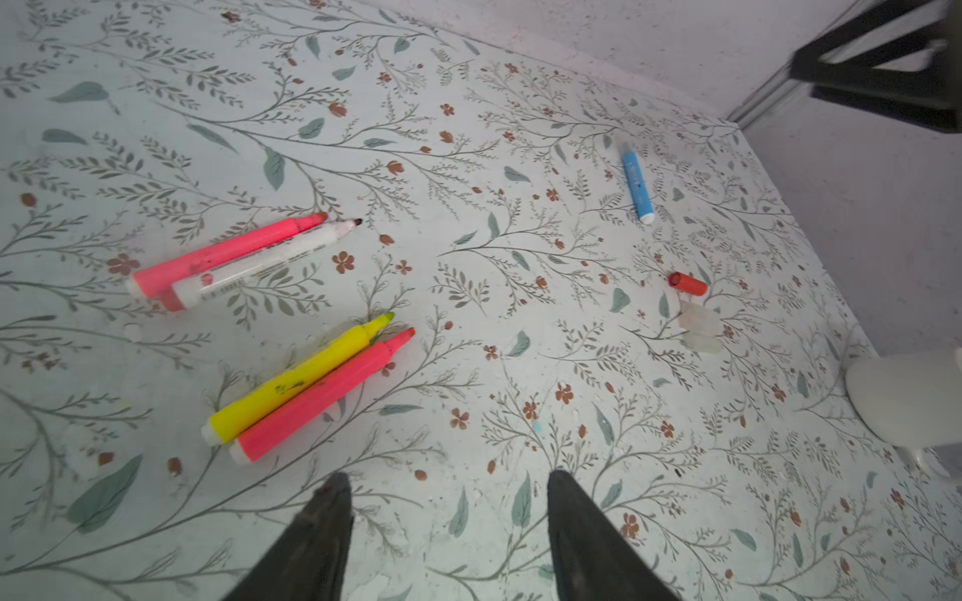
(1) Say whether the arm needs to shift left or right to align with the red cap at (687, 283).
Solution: right
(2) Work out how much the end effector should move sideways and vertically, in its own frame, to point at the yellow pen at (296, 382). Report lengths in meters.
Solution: 0.090 m to the left and 0.043 m down
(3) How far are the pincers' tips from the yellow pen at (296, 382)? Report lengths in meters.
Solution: around 0.138 m
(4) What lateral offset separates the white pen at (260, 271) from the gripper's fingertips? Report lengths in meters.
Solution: 0.126 m to the left
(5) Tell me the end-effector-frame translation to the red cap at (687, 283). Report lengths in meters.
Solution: 0.259 m to the right, 0.064 m down and 0.267 m forward
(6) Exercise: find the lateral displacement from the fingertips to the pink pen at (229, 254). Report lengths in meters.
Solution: 0.140 m to the left
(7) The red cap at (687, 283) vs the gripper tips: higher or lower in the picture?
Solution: higher
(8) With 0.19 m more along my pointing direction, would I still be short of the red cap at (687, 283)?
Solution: yes
